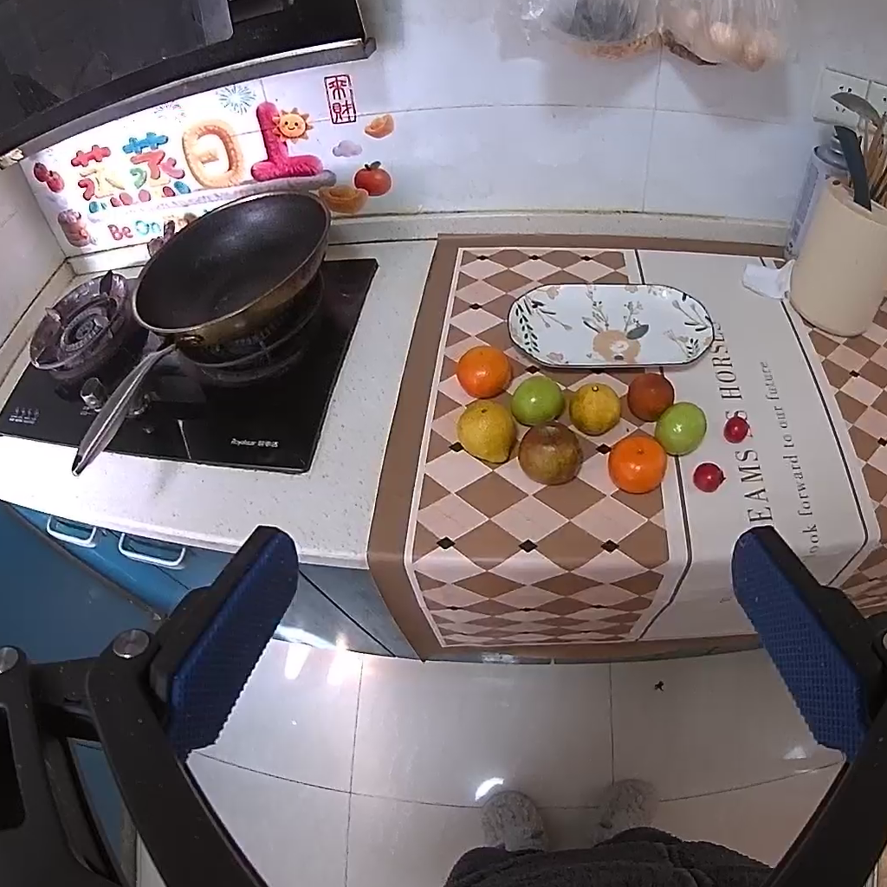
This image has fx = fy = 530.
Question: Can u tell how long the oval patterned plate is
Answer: Somewhere around 274 millimetres.

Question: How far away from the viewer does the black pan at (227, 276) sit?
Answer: 715 millimetres, roughly.

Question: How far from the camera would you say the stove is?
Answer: The camera is 626 millimetres from the stove.

